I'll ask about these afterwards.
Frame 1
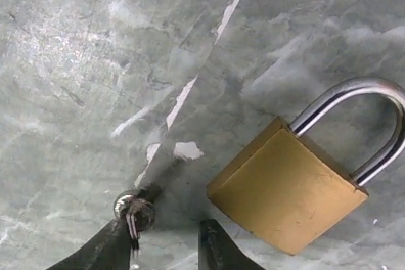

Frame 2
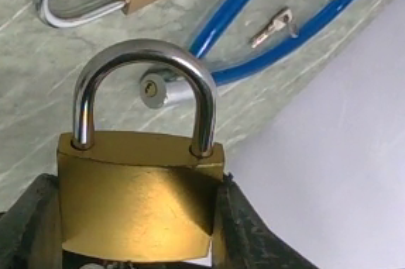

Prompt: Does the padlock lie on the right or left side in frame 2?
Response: left

